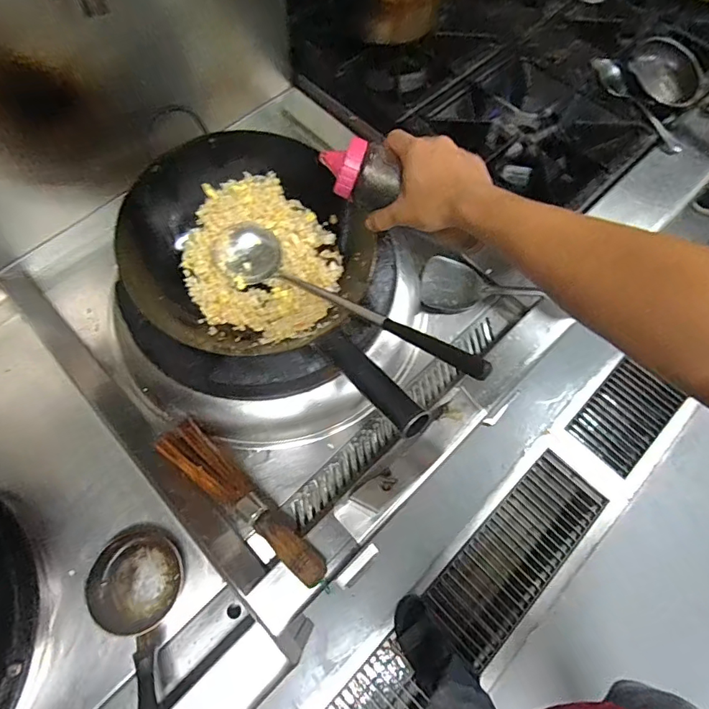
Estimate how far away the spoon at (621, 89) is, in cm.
74.7
